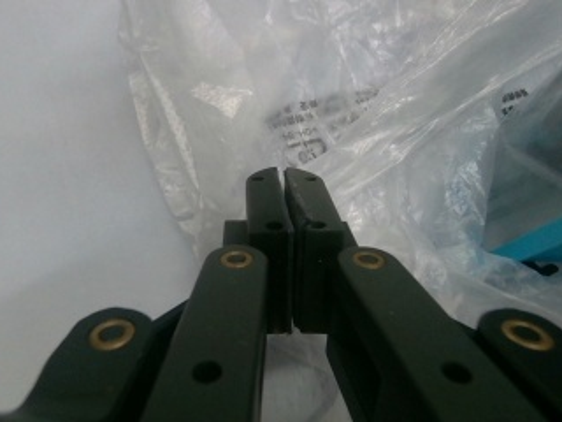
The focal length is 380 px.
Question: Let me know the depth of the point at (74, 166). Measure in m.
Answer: 0.112 m

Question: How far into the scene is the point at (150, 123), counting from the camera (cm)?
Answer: 11.2 cm

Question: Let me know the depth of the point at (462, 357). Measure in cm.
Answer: 5.3 cm

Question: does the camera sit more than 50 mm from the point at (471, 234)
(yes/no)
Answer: yes

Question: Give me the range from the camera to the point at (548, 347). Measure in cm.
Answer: 5.7 cm

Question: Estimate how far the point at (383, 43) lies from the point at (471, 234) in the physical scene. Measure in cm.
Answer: 7.2 cm

